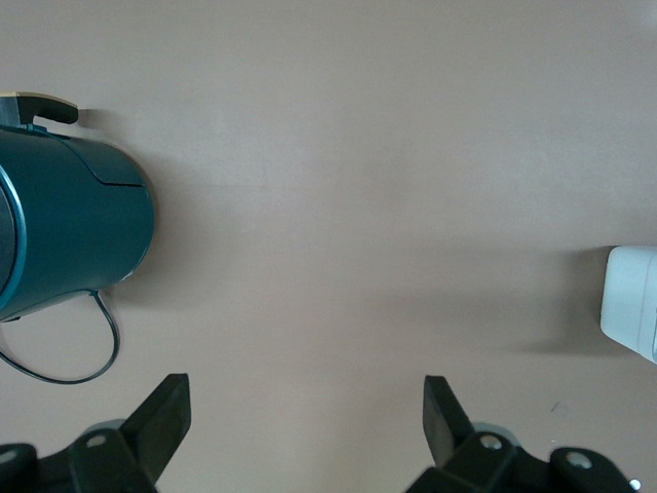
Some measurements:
In the wrist-mounted camera's picture, how far above or below the tool's aim does the large dark teal cylinder appear?
up: 7.8 cm
Forward distance along the approach axis, fingertips to the large dark teal cylinder?
28.8 cm
Where does the large dark teal cylinder sit, left or right, with respect to the gripper?
left
